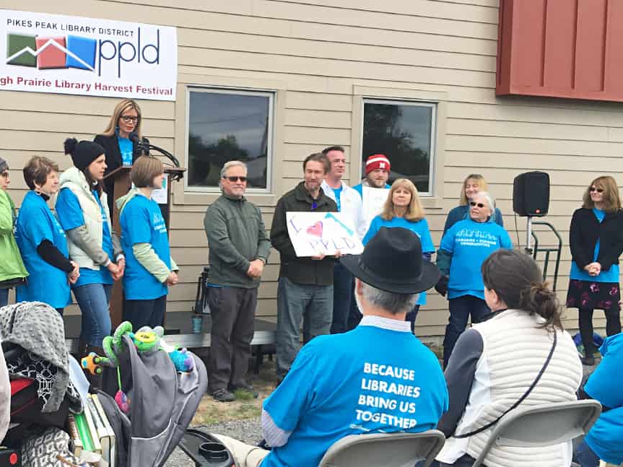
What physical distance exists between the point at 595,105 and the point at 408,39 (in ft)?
8.64

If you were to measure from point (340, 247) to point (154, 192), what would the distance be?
1.69m

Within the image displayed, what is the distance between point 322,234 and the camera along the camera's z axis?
23.3 ft

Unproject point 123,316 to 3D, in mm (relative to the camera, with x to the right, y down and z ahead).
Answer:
(-1555, 688, 6609)

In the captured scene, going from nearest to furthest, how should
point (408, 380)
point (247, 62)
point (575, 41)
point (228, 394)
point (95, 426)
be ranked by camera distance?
point (408, 380) → point (95, 426) → point (228, 394) → point (247, 62) → point (575, 41)

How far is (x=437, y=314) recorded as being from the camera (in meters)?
9.11

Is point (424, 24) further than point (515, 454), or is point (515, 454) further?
point (424, 24)

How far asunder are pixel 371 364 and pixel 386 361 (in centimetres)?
6

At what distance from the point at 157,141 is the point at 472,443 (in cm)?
511

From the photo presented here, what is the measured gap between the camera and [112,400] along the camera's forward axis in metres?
3.72

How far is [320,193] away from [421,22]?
2742 mm

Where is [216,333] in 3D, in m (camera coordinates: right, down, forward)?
(-0.79, 0.83, 6.66)

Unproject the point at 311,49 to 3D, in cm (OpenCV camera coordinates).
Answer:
(0, -192, 833)

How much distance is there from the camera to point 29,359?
121 inches

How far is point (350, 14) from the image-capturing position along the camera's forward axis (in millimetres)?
8513

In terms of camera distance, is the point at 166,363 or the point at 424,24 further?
the point at 424,24

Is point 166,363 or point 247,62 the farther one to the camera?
point 247,62

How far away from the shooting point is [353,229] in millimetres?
7344

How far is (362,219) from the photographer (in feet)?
25.5

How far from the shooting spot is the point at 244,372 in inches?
271

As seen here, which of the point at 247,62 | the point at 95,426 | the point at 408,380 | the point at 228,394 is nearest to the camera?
the point at 408,380

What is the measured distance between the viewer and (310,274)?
275 inches

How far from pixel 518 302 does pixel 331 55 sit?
5.42 metres
